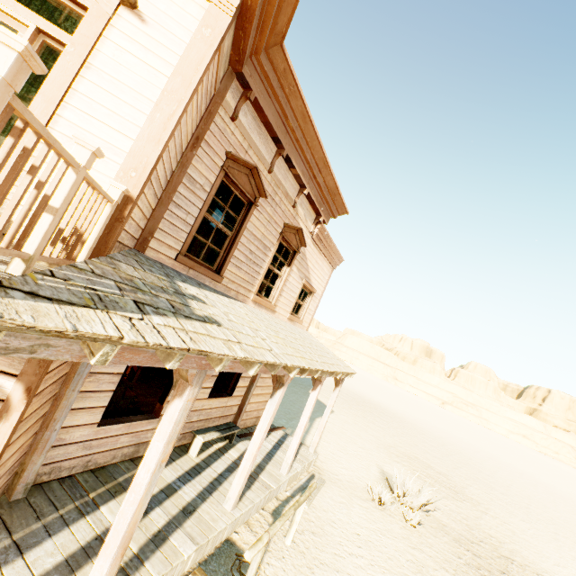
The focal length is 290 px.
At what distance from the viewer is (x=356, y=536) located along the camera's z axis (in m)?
6.81

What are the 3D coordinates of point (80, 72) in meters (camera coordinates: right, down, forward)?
(-2.13, -2.21, 2.96)

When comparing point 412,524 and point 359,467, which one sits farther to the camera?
point 359,467

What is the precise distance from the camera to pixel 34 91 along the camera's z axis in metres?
6.84

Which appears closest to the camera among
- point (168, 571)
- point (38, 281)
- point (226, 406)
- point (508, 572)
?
point (38, 281)

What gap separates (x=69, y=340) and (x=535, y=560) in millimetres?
15511

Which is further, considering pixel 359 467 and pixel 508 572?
pixel 359 467

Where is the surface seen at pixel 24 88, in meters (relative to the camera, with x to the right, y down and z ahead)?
(-6.12, -4.63, 6.70)

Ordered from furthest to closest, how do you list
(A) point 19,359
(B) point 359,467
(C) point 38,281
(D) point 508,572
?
(B) point 359,467 → (D) point 508,572 → (A) point 19,359 → (C) point 38,281

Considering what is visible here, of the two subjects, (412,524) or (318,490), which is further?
(412,524)

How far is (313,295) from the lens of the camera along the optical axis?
10.4 meters

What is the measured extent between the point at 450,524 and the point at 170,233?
41.3 ft

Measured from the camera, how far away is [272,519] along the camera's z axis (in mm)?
6117

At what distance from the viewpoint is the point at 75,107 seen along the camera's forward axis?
2949mm

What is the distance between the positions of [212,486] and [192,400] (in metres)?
3.61

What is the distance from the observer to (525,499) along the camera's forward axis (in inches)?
701

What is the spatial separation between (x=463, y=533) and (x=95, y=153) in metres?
13.7

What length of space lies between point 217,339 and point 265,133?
4445 mm

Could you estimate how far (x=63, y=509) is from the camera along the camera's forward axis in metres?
3.85

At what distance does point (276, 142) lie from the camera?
5949 mm

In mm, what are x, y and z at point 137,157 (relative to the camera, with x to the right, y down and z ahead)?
(-1624, -1401, 3104)

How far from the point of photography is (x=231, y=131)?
5.00 metres

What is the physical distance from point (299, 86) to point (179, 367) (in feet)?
17.0
